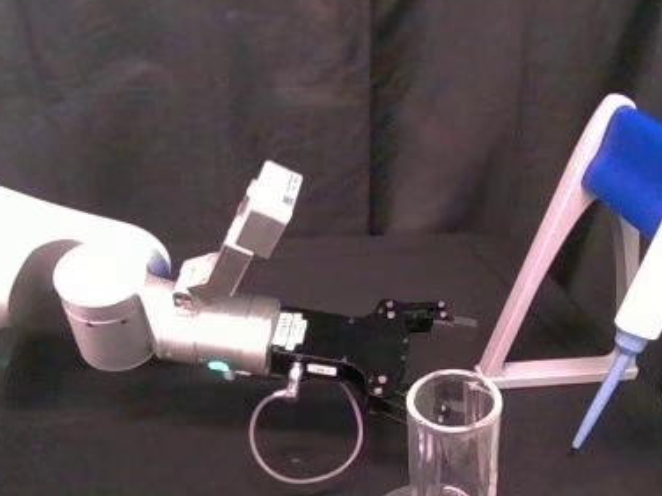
**Estimate the distance between the camera and the surface at 370,81. Answer in cm. No need to be exact. Answer in a sentence.**
In this image, the depth of the surface at 370,81 is roughly 86 centimetres.

**Less than 30 centimetres between the lens and the surface at 370,477? Write 1 for yes and 0 for no.**
0

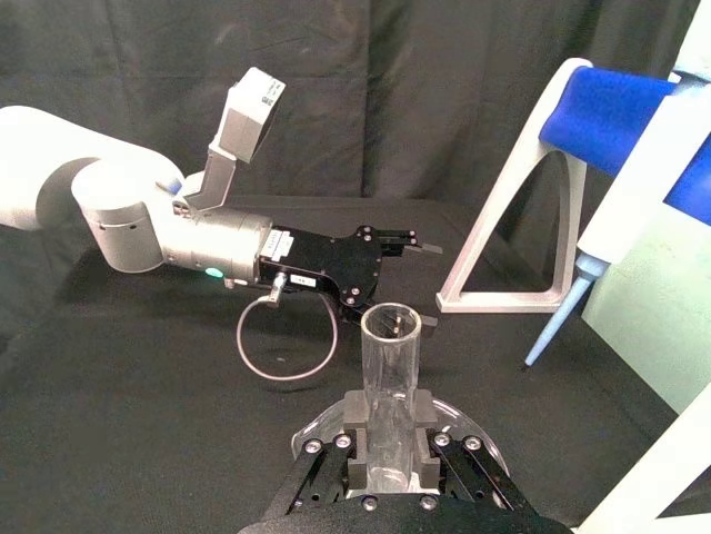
**Estimate the distance between the camera and the surface at 631,383. Answer in cm. No need to be exact. Answer in a sentence.**
In this image, the depth of the surface at 631,383 is roughly 44 centimetres.

**Less than 60 centimetres between the lens and the surface at 233,165? Write 1 for yes and 0 for no.**
1

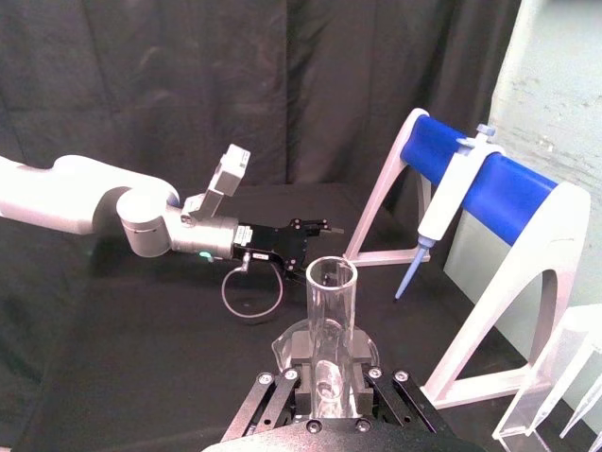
**Estimate the distance between the camera and the surface at 20,325. Answer in cm. No need to be exact. Answer in a sentence.**
In this image, the depth of the surface at 20,325 is roughly 98 centimetres.

**Less than 20 centimetres between the lens and the surface at 514,426? Write 1 for yes and 0 for no.**
0

